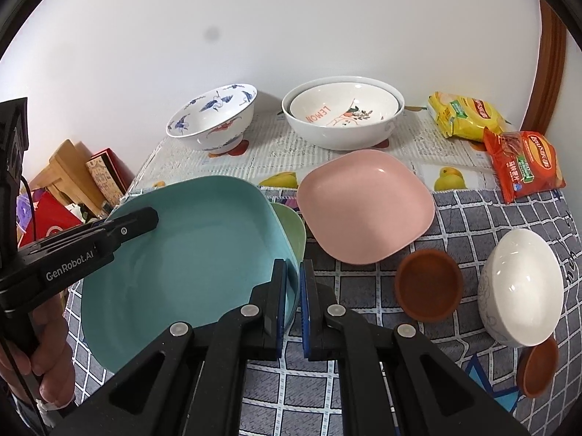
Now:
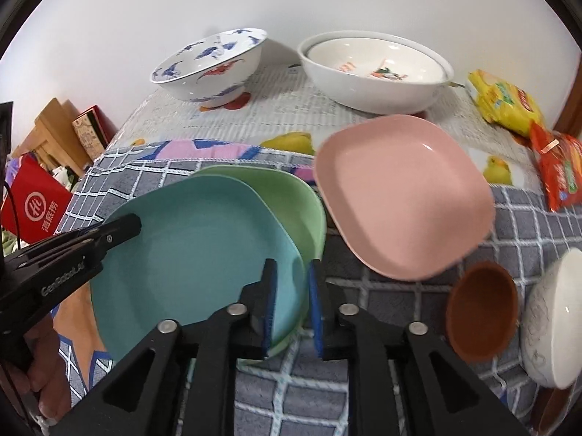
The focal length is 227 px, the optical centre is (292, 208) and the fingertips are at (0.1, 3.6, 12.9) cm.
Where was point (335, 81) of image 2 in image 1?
[310, 130]
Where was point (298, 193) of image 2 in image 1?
[287, 215]
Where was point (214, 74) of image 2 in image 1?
[220, 130]
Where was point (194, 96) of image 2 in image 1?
[203, 146]
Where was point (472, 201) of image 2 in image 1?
[417, 206]
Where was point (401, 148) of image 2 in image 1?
[363, 175]
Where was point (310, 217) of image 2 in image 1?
[296, 234]
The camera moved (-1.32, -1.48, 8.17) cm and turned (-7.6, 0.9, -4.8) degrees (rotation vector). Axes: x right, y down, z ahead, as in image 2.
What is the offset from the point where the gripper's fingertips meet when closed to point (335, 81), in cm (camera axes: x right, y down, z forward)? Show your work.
Match in image 1: (310, 130)
Lens distortion: too large to triangulate
Depth ~ 19.7 cm
Right of the camera ~ 4.3 cm
Down from the camera ~ -12.7 cm
From the fingertips = (right, down, depth) - fingertips = (4.3, -12.7, 19.7) - (0.1, 3.6, 12.9) = (4.2, -16.3, 6.8) cm
If I closed now, would that point be between the fingertips? no
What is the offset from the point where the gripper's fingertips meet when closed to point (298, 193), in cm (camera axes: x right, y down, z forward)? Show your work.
Match in image 1: (287, 215)
Lens distortion: small
With the camera's turn undone = (287, 215) rotated by (7.6, -0.9, 4.8) degrees = (284, 184)
Disparity in x = 284 - 298 = -14 px
Pixels from centre = 284 - 292 = -8 px
Depth = (focal length * move right - pixels from centre * move ahead) / disparity = (227 * (-1.32) - (-8) * 8.17) / (-14) = (-299.64 - (-65.36)) / (-14) = -234.28 / (-14) = 16.7 cm
Right of the camera = (x - centre x) * depth / focal length = (298 - 292) * 16.7 / 227 = 0.4 cm
Down from the camera = (y - centre y) * depth / focal length = (193 - 208) * 16.7 / 227 = -1.1 cm
From the fingertips = (right, down, depth) - fingertips = (0.4, -1.1, 16.7) - (0.1, 3.6, 12.9) = (0.3, -4.7, 3.8) cm
If I closed now, would that point be between the fingertips? no
